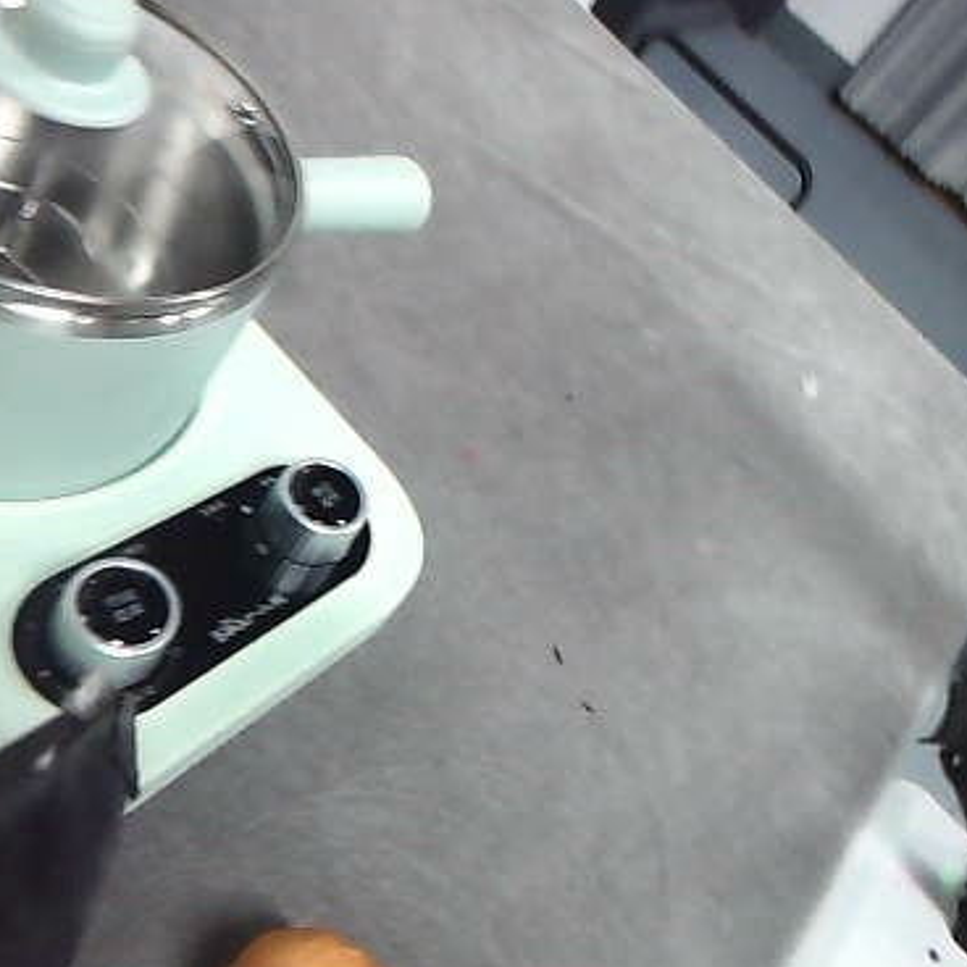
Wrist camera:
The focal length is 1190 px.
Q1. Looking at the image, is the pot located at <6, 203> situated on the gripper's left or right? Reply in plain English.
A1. From the hand's current position, the pot located at <6, 203> is to the left.

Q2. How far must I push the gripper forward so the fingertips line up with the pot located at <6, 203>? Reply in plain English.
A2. The remaining forward travel before the fingers are even with the pot located at <6, 203> is 24.7 centimetres.

